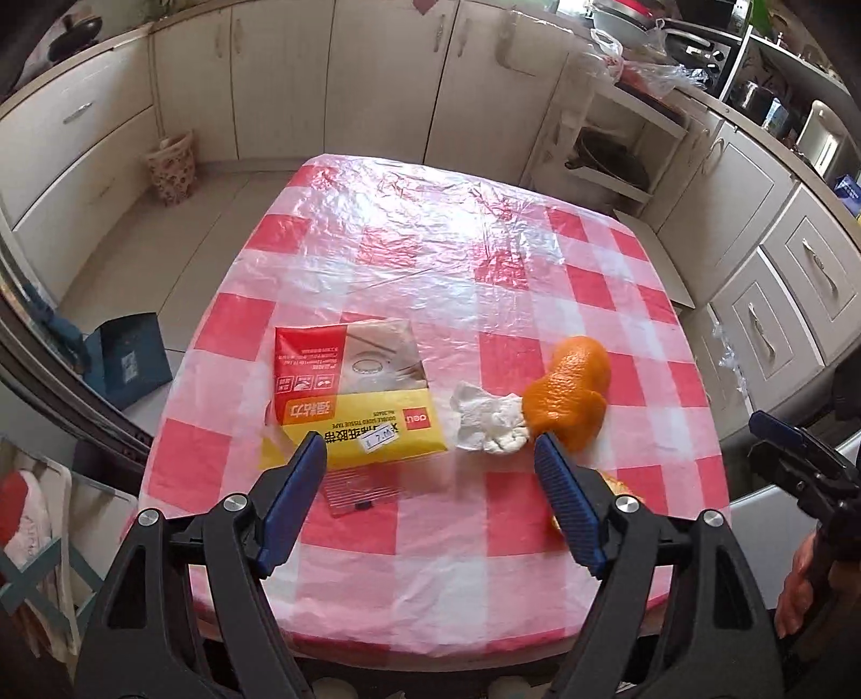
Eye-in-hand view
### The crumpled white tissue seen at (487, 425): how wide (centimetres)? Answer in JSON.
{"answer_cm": 3.7}

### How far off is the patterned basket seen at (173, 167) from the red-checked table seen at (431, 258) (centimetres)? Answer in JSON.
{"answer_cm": 119.6}

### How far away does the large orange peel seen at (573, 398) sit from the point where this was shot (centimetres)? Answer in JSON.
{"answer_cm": 20.3}

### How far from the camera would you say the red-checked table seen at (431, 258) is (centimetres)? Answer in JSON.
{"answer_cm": 30.1}

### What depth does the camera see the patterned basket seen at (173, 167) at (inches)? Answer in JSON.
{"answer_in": 31.2}

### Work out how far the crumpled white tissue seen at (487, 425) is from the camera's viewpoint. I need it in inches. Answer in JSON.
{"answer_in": 7.8}

